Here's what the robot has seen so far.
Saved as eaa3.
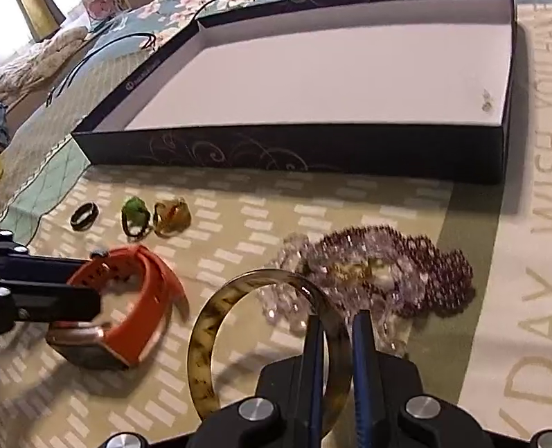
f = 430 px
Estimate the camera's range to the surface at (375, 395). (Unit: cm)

8.3

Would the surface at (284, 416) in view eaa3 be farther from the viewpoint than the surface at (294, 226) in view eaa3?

no

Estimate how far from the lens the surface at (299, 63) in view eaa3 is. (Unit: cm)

30.5

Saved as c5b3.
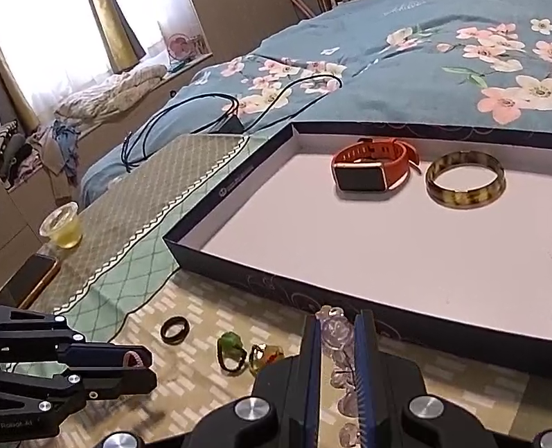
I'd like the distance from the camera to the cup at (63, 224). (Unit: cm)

44.8

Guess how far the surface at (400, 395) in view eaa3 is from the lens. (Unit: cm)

8.4

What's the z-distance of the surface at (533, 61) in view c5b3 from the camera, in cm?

55.9

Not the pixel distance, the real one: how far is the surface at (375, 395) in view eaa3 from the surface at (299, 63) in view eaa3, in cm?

27.2

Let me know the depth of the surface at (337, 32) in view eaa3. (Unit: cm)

32.3

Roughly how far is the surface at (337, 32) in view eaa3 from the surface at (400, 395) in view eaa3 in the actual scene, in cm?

31.0

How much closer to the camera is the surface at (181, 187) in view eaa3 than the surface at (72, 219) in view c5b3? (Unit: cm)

20.1

